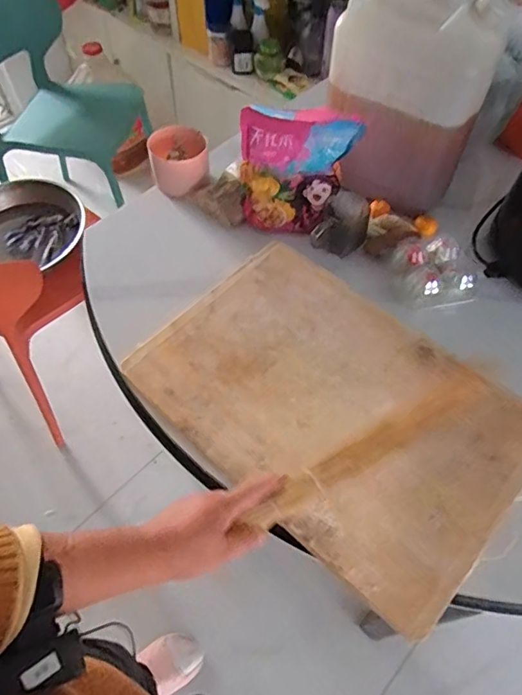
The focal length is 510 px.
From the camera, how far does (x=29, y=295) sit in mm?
1007

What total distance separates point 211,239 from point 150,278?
0.118 metres

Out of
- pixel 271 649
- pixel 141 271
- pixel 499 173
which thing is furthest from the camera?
pixel 271 649

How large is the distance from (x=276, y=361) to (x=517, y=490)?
0.332 m

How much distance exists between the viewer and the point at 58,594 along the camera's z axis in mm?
360

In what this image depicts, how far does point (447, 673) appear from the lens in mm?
1096

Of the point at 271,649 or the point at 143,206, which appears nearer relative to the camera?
the point at 143,206

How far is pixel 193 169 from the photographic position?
85.0cm

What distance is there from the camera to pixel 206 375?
2.221ft

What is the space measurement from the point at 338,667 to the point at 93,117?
155.2 centimetres

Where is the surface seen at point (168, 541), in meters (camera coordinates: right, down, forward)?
(-0.079, 0.165, 0.431)

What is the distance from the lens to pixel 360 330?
71.2 centimetres

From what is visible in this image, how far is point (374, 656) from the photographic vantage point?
112.1cm

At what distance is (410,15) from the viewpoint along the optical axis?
27.20 inches

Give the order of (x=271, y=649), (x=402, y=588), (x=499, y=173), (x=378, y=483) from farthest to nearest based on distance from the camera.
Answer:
(x=271, y=649), (x=499, y=173), (x=378, y=483), (x=402, y=588)

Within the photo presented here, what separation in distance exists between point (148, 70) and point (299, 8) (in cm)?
58.7

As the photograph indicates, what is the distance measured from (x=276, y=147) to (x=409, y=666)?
110.3 centimetres

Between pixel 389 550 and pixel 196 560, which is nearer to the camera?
pixel 196 560

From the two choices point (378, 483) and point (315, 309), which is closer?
point (378, 483)

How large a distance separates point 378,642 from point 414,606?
0.723m

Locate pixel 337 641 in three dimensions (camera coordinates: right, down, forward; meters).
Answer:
(0.172, 0.658, 1.131)

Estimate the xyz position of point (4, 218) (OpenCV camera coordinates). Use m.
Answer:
(-0.626, -0.317, 1.236)

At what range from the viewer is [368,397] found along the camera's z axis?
665mm
